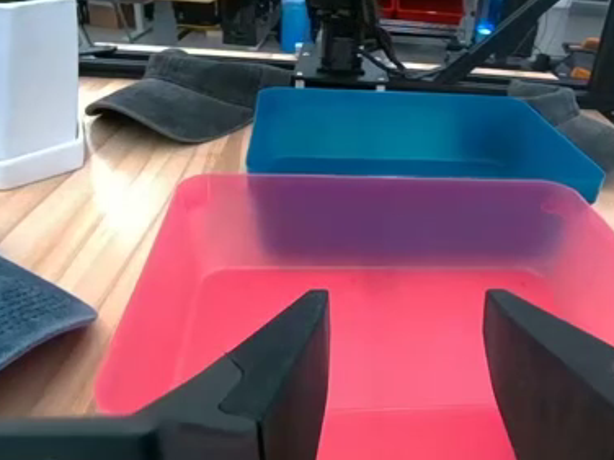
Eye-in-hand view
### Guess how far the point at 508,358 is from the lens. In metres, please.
Around 0.088 m.

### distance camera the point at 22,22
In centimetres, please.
Around 41.5 cm.

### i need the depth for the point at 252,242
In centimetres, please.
Around 36.2 cm.

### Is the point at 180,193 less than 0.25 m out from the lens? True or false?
False.

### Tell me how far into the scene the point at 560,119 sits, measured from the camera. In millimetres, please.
Around 628 mm.

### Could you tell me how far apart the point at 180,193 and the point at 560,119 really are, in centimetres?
Around 50.7 cm.

